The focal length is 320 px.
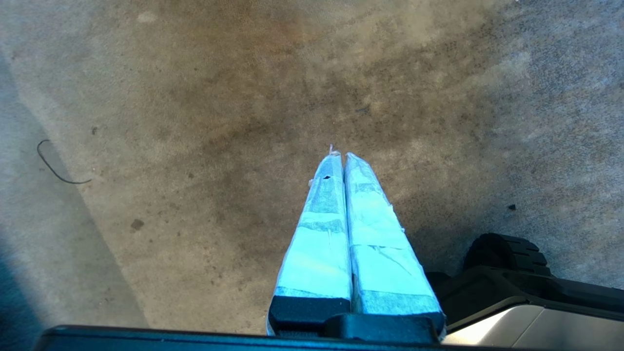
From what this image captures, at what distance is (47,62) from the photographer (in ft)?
1.640

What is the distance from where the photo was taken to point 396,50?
49.4 cm

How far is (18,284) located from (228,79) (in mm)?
555

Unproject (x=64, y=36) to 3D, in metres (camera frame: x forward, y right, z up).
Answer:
(0.490, -0.381, 0.220)

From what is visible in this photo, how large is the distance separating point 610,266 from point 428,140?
1.378 ft

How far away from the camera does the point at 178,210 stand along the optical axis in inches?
21.87

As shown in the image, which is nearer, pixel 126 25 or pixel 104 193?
pixel 126 25

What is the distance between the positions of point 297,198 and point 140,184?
0.888 ft

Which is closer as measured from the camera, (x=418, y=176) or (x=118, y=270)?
(x=418, y=176)

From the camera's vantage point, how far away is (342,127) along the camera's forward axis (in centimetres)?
52.2

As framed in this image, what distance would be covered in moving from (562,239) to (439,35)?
421 mm

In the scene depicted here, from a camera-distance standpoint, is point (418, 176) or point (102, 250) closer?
point (418, 176)

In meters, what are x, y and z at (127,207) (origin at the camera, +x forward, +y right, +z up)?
(0.556, -0.322, -0.050)

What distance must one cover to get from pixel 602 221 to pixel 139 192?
811 mm

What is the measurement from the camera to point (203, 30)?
1.595ft

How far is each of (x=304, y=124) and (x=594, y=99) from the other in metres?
0.468

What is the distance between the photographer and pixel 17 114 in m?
0.521

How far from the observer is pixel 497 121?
519 millimetres

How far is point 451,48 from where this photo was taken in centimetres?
49.3

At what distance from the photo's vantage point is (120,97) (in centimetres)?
51.2

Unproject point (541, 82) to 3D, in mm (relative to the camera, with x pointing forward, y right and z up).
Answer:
(505, 365, 154)
